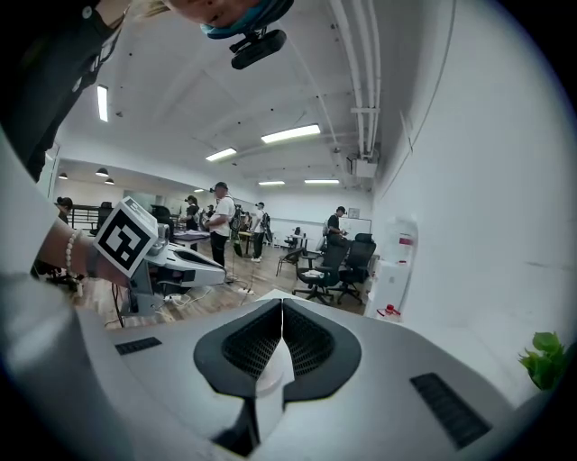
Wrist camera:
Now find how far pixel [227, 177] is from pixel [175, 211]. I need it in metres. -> 2.46
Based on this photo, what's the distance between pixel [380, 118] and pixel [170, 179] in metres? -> 5.86
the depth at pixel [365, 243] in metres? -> 2.16
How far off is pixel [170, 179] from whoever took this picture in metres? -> 3.49
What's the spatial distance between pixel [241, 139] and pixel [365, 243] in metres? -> 4.12
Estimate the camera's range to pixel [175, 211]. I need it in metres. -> 4.19
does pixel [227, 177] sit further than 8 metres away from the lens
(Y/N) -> N
